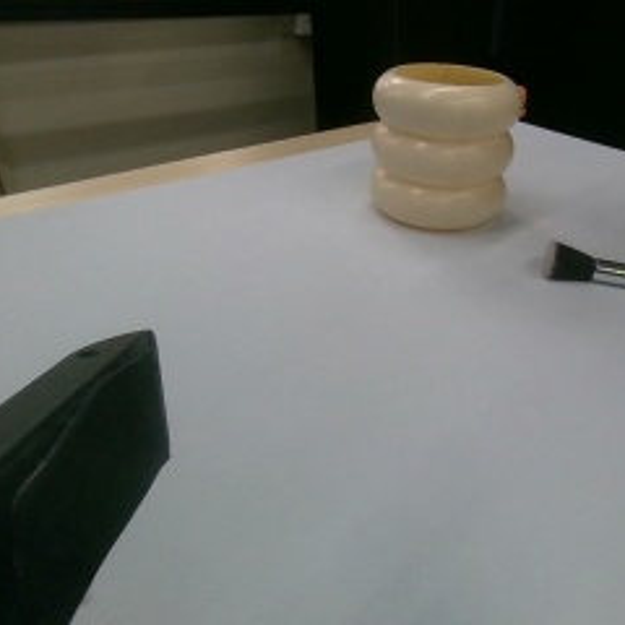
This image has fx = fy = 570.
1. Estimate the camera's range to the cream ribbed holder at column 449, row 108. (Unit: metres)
0.355 m.
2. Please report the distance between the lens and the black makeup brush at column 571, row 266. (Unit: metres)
0.352 m.
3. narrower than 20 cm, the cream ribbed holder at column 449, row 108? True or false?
True.
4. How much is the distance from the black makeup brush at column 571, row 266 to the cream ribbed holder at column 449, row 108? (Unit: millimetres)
126 mm.
